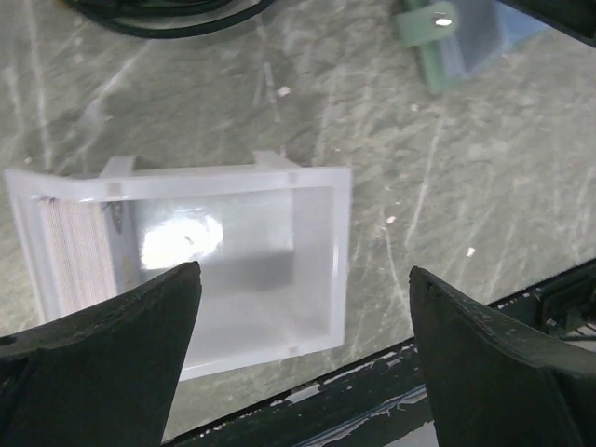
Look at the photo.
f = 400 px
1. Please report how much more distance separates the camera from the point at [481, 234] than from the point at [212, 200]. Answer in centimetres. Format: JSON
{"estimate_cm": 10.2}
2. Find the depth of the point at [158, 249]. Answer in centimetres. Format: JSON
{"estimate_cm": 28.8}
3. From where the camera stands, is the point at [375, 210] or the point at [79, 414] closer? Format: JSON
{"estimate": "point at [79, 414]"}
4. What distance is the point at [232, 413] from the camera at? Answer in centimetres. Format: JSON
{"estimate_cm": 35.5}
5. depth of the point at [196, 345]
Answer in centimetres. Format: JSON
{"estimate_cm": 25.4}
